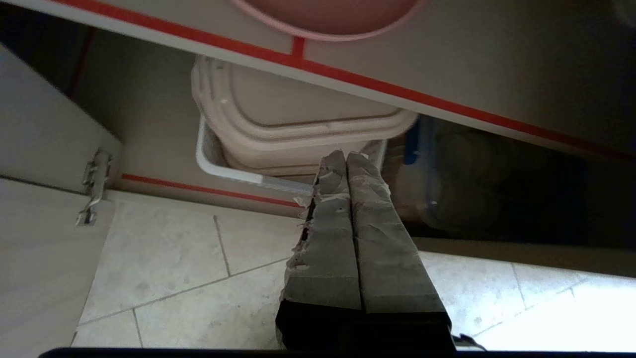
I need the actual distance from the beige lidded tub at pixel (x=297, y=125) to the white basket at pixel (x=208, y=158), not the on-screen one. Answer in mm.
156mm
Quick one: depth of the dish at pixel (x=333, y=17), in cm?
24.5cm
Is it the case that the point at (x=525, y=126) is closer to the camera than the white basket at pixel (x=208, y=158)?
yes
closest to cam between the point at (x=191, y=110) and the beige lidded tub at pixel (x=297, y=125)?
the beige lidded tub at pixel (x=297, y=125)
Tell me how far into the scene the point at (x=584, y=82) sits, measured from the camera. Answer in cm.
32.6cm
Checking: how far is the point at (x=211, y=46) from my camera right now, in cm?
22.1cm
